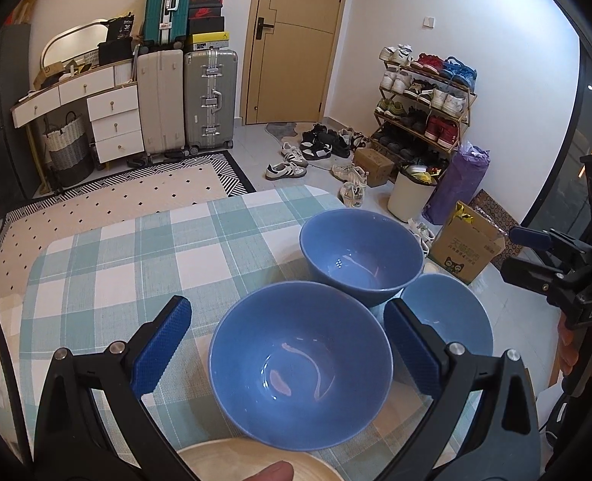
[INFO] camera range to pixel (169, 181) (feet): 5.1
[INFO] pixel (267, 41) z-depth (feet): 6.0
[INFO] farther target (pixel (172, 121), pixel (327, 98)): pixel (327, 98)
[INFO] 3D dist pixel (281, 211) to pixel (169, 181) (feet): 4.6
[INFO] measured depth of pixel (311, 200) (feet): 2.0
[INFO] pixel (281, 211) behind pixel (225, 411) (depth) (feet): 1.3
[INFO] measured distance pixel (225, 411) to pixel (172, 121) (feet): 6.5
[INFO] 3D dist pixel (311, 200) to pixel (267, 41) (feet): 7.8
